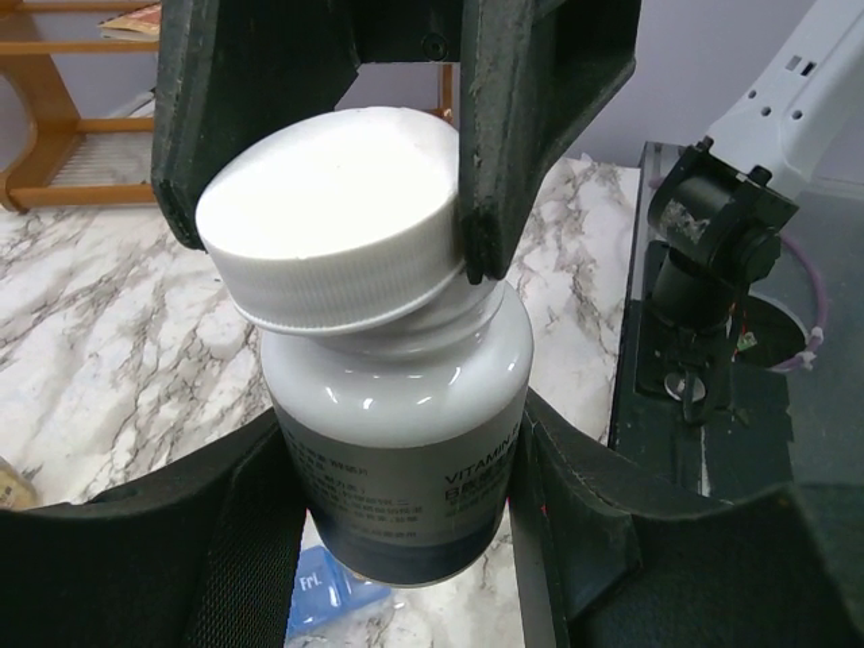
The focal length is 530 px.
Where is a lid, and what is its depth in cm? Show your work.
Pixel: (328, 222)
Edges: (197, 226), (454, 217)
Size in pixels = sqrt((454 - 197)**2 + (226 - 217)**2) = 257 px
True size ~ 3.3 cm
Depth = focal length * true size / size in pixels = 530 * 3.3 / 257 = 6.8 cm
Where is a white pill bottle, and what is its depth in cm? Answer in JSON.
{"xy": [397, 363], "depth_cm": 8.1}
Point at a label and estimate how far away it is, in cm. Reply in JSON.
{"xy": [427, 496], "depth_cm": 9.5}
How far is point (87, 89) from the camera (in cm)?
69.5
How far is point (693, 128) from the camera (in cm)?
65.7
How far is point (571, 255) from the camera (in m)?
0.531
